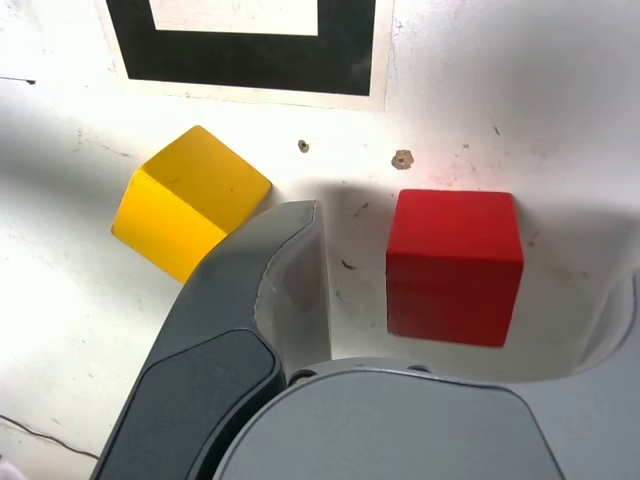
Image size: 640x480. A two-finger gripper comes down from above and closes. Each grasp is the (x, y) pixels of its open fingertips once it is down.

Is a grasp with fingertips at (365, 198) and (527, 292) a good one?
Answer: Yes

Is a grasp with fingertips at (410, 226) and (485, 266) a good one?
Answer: No

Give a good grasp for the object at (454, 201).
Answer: [[368, 242], [539, 254]]

